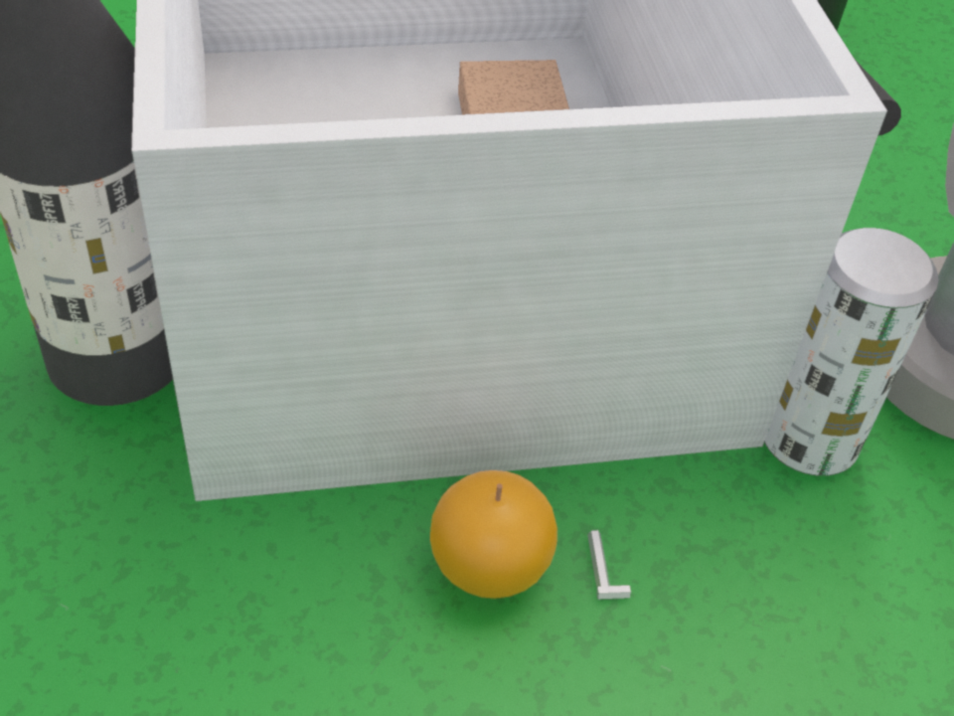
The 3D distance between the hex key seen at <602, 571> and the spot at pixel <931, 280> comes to 20.5 centimeters.
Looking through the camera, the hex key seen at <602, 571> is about 59.8 centimeters away.
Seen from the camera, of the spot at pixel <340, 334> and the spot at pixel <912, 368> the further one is the spot at pixel <912, 368>.
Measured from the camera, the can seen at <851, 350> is 58.0 centimeters away.
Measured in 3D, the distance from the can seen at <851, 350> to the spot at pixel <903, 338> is 2.4 centimeters.
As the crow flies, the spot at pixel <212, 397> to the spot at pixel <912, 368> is 37.1 centimeters.
